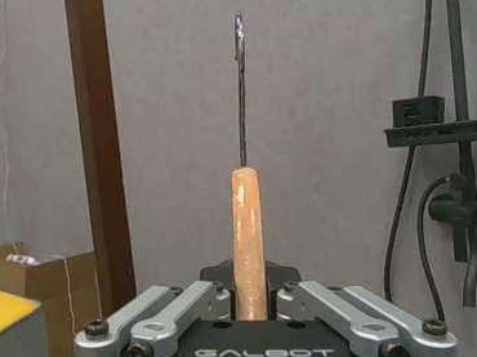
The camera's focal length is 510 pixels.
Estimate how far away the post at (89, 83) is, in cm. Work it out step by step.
Physical span ≈ 4.5 cm
Edges: (75, 85), (111, 81)
Apparent span = √((111 − 75)² + (85 − 81)²) = 36 px
Distance from the camera = focal length × physical span / apparent span = 510 × 4.5 / 36 = 63.8 cm
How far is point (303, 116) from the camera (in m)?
1.35
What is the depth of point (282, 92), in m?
1.39
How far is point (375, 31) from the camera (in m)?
1.20
